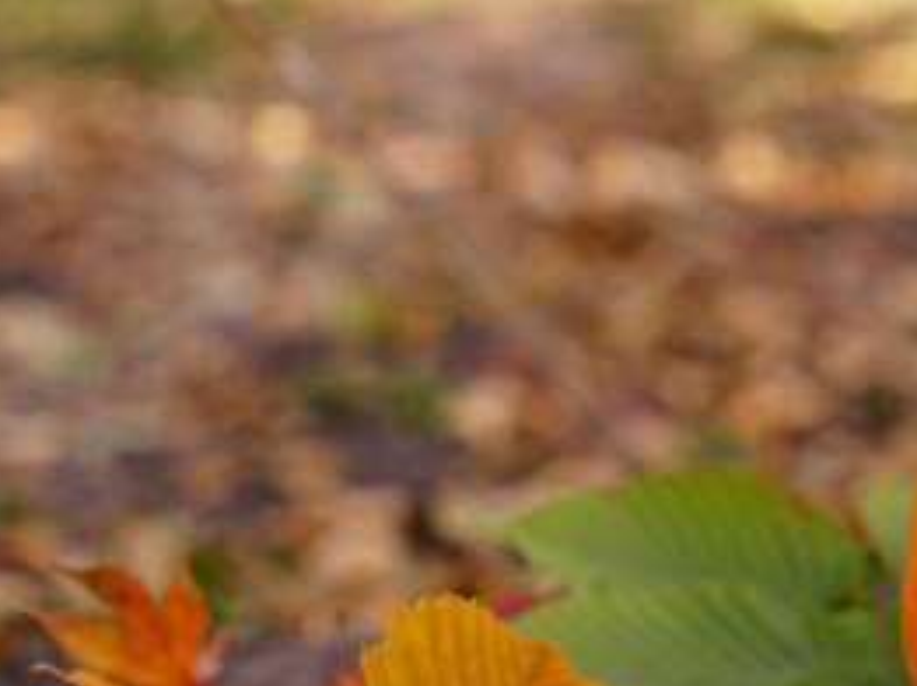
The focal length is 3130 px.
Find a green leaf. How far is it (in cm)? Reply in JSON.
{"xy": [694, 537], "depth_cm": 80.0}
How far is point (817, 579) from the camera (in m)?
0.804
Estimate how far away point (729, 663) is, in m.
0.752
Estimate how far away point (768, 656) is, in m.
0.756
